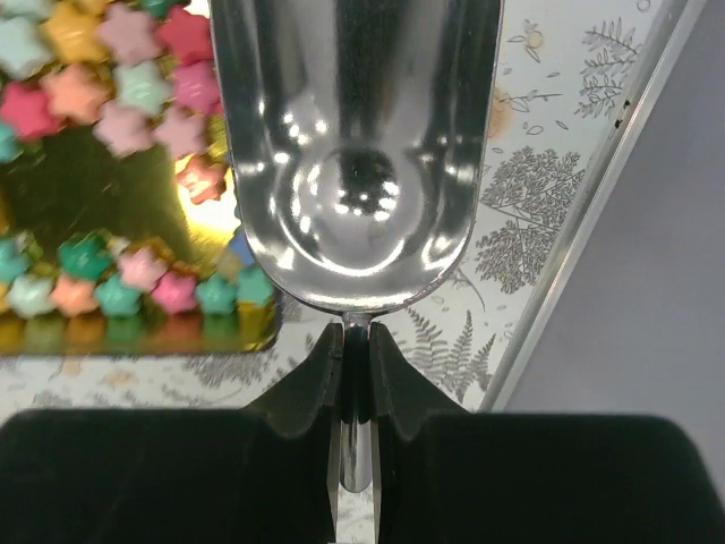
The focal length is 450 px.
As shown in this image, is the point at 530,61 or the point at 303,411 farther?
the point at 530,61

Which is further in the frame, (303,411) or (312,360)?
(312,360)

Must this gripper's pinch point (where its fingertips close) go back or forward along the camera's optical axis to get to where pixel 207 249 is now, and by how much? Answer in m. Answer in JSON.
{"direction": "forward", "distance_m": 0.090}

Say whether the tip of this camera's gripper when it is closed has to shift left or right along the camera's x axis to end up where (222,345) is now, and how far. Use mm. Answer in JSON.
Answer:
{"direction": "left", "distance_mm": 70}

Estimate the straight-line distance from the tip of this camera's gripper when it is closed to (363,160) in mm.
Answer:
65

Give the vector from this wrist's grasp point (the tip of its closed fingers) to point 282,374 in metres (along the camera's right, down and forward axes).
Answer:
(-0.051, 0.045, 0.144)

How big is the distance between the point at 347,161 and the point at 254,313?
0.503ft

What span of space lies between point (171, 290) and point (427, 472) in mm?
230

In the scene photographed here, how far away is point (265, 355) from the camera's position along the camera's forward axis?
0.933 ft

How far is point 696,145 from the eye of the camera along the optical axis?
236 millimetres

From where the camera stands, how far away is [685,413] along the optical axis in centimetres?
22.5

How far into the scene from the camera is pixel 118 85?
0.629 feet

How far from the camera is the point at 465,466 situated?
0.103 feet

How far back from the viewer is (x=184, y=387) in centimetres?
28.9

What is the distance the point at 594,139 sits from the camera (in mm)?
244

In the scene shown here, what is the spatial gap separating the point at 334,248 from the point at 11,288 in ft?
0.728

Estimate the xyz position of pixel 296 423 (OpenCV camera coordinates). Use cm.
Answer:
(-1.1, 2.3, 7.0)

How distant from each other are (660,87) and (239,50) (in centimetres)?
24.5

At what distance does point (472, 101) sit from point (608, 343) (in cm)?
23.6

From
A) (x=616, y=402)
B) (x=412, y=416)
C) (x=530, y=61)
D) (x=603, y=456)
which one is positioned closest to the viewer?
(x=603, y=456)

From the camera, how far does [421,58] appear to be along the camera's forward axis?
93 mm

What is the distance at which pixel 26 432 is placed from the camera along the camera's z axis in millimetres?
33

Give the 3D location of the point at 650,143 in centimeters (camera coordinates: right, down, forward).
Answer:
(16.4, -7.6, 25.1)

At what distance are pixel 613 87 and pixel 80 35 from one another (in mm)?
253

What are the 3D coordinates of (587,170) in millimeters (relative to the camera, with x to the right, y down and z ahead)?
(128, -61, 251)

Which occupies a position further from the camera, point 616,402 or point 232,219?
point 616,402

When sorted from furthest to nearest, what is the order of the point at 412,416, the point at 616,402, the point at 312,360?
1. the point at 616,402
2. the point at 312,360
3. the point at 412,416
